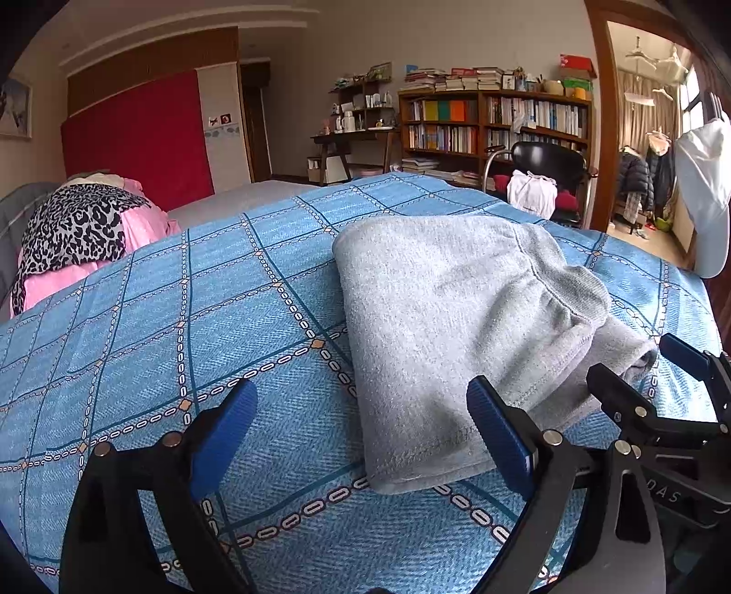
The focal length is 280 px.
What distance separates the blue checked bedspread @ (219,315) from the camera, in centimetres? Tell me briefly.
The camera is separated from the blue checked bedspread @ (219,315) by 28.4 centimetres.
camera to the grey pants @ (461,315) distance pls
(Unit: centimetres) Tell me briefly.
Along the camera's viewing axis, the grey pants @ (461,315) is 19.3 centimetres out.
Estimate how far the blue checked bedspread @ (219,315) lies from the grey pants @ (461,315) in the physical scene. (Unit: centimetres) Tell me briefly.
Straight-line distance, the grey pants @ (461,315) to the blue checked bedspread @ (219,315): 24.7 centimetres.
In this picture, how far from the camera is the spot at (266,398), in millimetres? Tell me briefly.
The spot at (266,398) is at a depth of 191 millimetres.
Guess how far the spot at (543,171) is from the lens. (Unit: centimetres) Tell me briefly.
The spot at (543,171) appears at a camera distance of 109.8 centimetres.
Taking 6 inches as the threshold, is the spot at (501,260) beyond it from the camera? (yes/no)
yes
